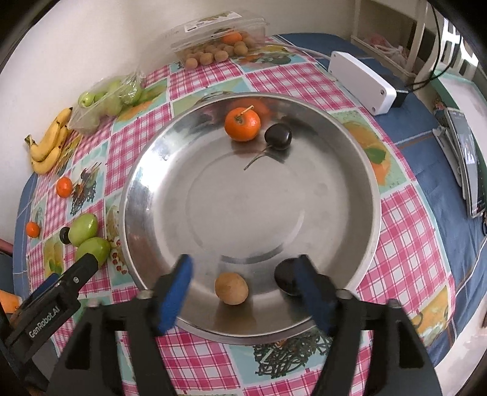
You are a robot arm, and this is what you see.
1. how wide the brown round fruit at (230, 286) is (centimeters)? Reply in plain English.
The width across the brown round fruit at (230, 286) works out to 2.5 cm.
